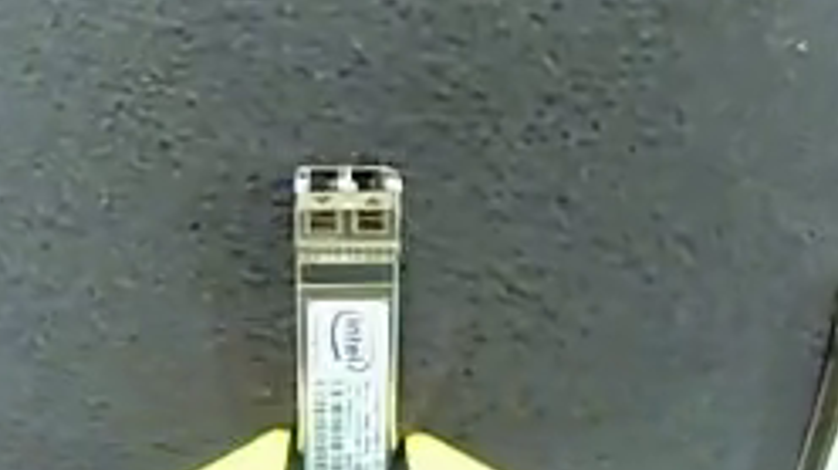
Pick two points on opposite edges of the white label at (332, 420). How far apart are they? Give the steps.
Physical size ≈ 1.3 cm
Opposite edges: (302, 420), (390, 420)
Size in the image = 390 - 302 = 88 px
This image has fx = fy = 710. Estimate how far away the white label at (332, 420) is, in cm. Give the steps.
Distance from the camera = focal length · physical size / size in the image = 710 · 1.3 / 88 = 10.5 cm
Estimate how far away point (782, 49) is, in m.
0.10
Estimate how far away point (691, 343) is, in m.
0.10
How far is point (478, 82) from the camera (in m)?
0.10
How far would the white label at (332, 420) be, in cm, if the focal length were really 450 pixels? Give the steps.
Distance from the camera = focal length · physical size / size in the image = 450 · 1.3 / 88 = 6.6 cm
